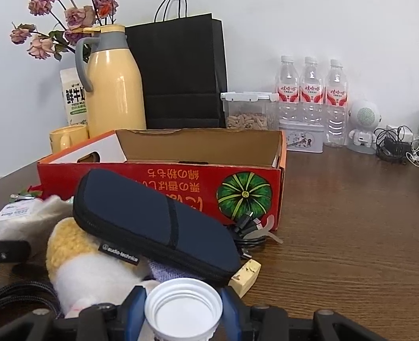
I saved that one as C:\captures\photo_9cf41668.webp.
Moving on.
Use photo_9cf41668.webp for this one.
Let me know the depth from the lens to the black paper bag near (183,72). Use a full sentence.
The camera is separated from the black paper bag near (183,72) by 70 cm.
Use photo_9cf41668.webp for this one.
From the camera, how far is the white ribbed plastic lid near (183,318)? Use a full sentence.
The estimated depth of the white ribbed plastic lid near (183,318) from the camera is 12 cm.
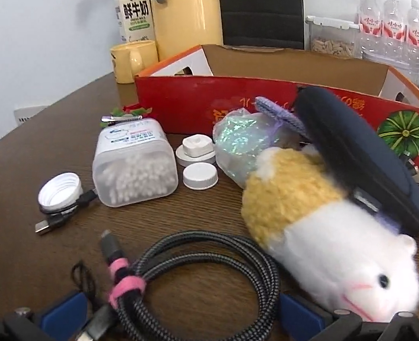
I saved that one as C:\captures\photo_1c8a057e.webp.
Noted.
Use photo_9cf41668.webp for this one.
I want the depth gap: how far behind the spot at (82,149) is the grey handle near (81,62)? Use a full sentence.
How much farther the grey handle near (81,62) is than the spot at (82,149) from the camera: 10 cm.
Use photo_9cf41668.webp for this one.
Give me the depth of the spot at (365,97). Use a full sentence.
Looking through the camera, the spot at (365,97) is about 69 cm away.
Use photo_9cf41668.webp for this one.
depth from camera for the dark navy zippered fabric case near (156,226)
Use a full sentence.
The distance from the camera to the dark navy zippered fabric case near (156,226) comes out to 20 cm.
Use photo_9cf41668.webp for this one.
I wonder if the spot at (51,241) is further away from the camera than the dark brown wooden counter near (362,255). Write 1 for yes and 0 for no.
0
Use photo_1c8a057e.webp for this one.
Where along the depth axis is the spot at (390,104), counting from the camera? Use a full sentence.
The range from the camera to the spot at (390,104) is 24 cm.
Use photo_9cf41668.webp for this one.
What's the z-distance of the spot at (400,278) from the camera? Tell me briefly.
The depth of the spot at (400,278) is 22 cm.
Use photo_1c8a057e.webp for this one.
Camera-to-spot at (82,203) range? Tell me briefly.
The spot at (82,203) sits 23 cm from the camera.
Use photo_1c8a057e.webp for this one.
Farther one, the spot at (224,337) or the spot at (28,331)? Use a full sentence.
Of the pair the spot at (224,337) and the spot at (28,331), the one farther out is the spot at (224,337).
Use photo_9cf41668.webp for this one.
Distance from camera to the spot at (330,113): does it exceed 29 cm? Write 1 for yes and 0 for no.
1
